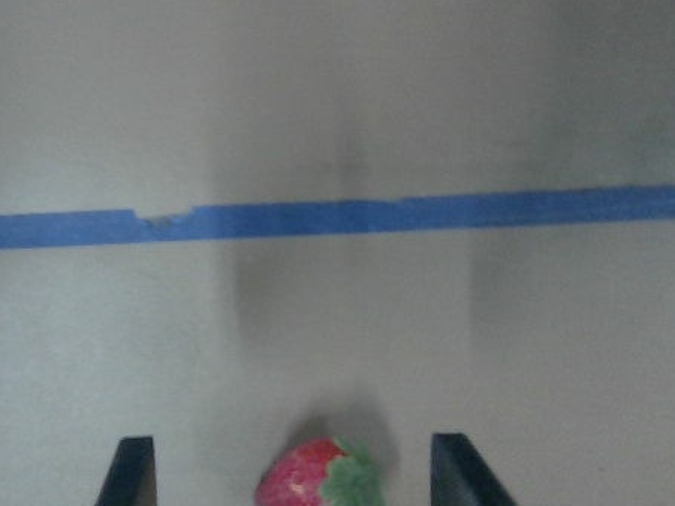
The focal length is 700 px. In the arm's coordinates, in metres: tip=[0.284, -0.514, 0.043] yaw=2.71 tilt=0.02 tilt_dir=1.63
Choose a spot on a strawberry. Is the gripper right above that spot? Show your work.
Strawberry: at (321, 496)
Spot straight below the gripper: (279, 395)
Gap right in the image ≈ 0.009 m
Gap up in the image ≈ -0.017 m
Image right, in the arm's axes = (cos(yaw), sin(yaw)) = (cos(2.71), sin(2.71)) = (-0.908, 0.418)
Image up, in the arm's axes = (-sin(yaw), cos(yaw)) = (-0.418, -0.908)
Move = gap right × image right + gap up × image up = 0.009 × (-0.908, 0.418) + (-0.017) × (-0.418, -0.908) = (-0.001, 0.019) m
New position = tip + move = (0.284, -0.514) + (-0.001, 0.019) = (0.283, -0.495) m
Length of the move = √((-0.001)² + 0.019²) = 0.019 m
Lined up (within 0.02 m)? 0.019 < 0.02, so yes
